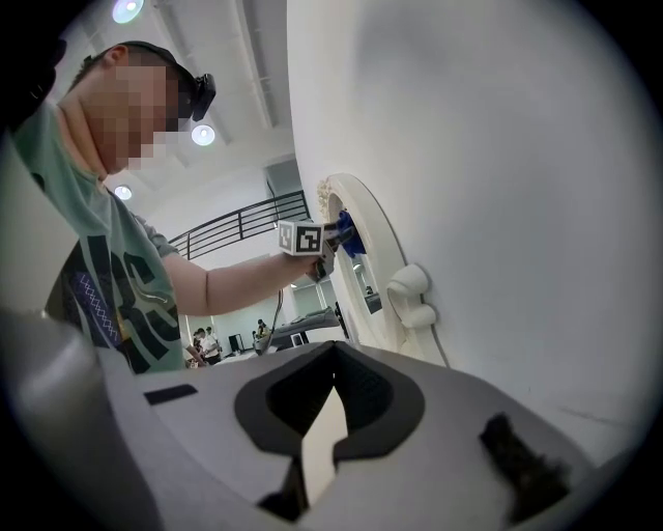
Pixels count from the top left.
The camera depth at the spot at pixel [437, 151] is thirteen centimetres.
From the viewpoint of this photo, the spot at pixel [474, 318] is fourteen centimetres away.
In the real scene, the spot at pixel [213, 217] and the spot at pixel [204, 154] are separated by two hundred thirty-six centimetres, point to point.
From where the picture was taken, the spot at pixel [275, 267] is about thirty-four centimetres away.
Measured from the camera, the spot at pixel [213, 217] is three hundred thirteen centimetres away.
Comparing the spot at pixel [348, 160] and the spot at pixel [204, 154], the more distant object is the spot at pixel [204, 154].
The distance between the lens and the spot at pixel [297, 274] is thirty-six centimetres.
The spot at pixel [348, 160] and the spot at pixel [437, 151] are thirty-one centimetres apart.
